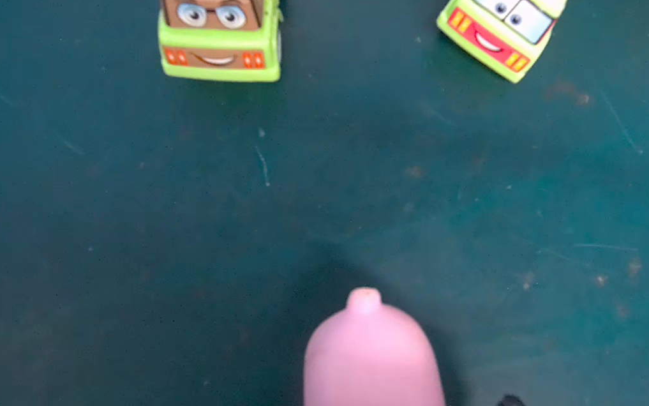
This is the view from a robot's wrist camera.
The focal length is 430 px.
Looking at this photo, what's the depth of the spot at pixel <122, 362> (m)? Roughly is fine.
Approx. 0.11 m
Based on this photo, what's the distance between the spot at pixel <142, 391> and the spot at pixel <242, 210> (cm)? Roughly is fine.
Approx. 4 cm
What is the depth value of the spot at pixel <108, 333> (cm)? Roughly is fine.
Approx. 11 cm
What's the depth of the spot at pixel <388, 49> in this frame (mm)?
Approx. 125 mm
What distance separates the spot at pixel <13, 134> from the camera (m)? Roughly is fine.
Approx. 0.12 m
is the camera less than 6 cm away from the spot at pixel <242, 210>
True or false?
False
